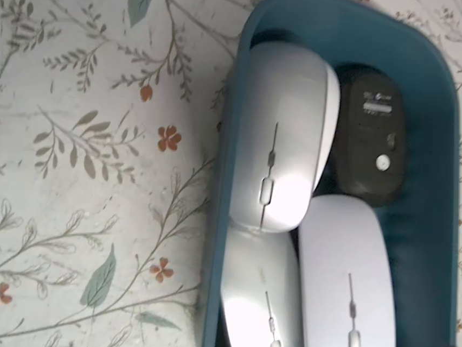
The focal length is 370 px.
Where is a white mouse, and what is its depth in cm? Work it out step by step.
Location: (346, 273)
Edge pixels: (302, 294), (392, 288)
Apparent span = √((392 − 302)² + (294 − 288)²) = 90 px
True span ≈ 5.7 cm
Distance = focal length × true span / apparent span = 370 × 5.7 / 90 = 23.4 cm
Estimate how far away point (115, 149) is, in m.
0.229
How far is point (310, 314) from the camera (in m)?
0.223
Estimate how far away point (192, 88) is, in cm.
25.2
